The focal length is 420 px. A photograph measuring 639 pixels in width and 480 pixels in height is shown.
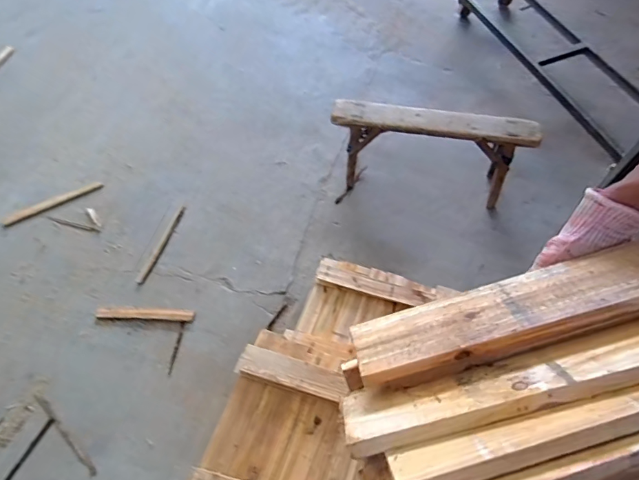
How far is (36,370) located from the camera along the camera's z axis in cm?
194.9

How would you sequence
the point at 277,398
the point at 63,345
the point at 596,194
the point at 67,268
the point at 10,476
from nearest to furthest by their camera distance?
the point at 596,194
the point at 277,398
the point at 10,476
the point at 63,345
the point at 67,268

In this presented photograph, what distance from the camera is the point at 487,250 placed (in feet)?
7.48

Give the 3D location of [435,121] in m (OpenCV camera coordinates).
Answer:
(0.562, -0.573, 2.060)

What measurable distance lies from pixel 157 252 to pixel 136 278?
187 millimetres

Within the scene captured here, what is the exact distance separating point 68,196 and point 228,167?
3.101 feet

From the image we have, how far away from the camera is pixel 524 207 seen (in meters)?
2.34

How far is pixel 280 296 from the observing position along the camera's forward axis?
2.17 m

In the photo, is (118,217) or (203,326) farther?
(118,217)

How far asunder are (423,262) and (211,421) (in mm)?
1329

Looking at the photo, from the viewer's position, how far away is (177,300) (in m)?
2.15

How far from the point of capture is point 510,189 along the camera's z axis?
236.4cm

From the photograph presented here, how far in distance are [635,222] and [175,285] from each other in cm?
210.5

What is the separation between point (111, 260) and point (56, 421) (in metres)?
0.81

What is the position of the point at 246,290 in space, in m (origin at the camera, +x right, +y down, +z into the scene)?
(-0.378, 0.260, 2.174)

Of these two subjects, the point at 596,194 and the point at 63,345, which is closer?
the point at 596,194

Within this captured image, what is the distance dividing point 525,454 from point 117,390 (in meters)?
2.02

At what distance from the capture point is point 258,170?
100.85 inches

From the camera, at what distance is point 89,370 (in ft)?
6.45

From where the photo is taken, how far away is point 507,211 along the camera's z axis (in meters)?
2.34

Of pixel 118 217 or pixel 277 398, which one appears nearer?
pixel 277 398

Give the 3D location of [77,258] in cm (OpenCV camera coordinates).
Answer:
(-132.7, 10.3, 229.8)

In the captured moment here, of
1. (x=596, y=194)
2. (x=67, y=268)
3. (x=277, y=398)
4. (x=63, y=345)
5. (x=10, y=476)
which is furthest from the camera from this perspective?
(x=67, y=268)
